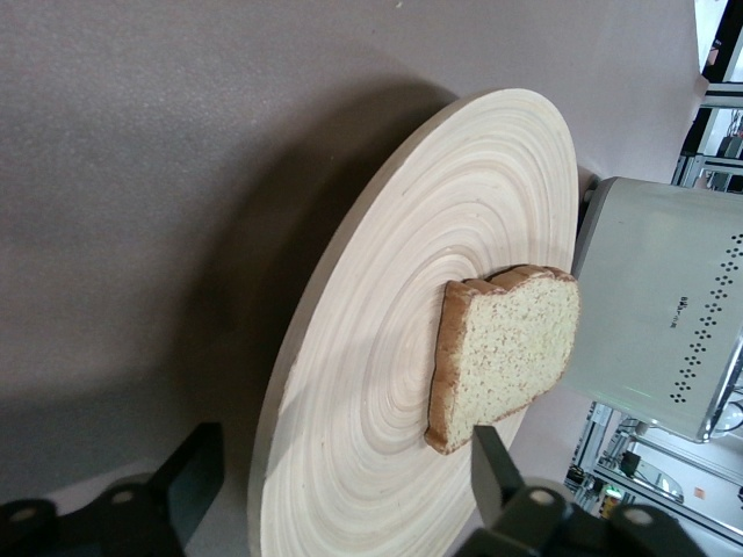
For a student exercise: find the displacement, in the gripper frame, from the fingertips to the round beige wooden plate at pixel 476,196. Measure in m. 0.065 m right, 0.102 m up and 0.088 m forward in the gripper frame.
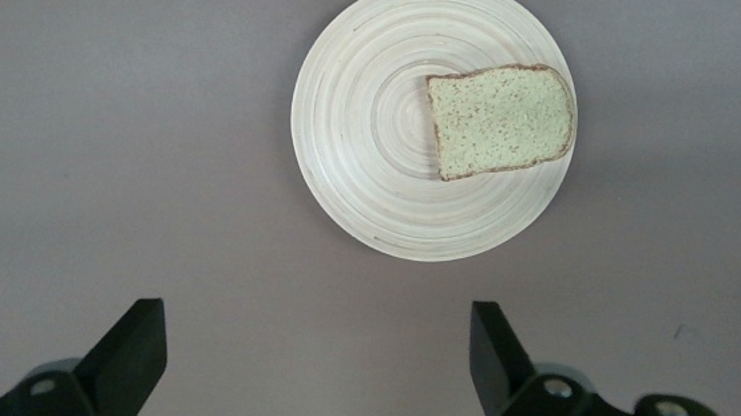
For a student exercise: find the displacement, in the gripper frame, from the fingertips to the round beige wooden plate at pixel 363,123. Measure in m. 0.023 m right, 0.039 m up and 0.421 m forward in the gripper frame.
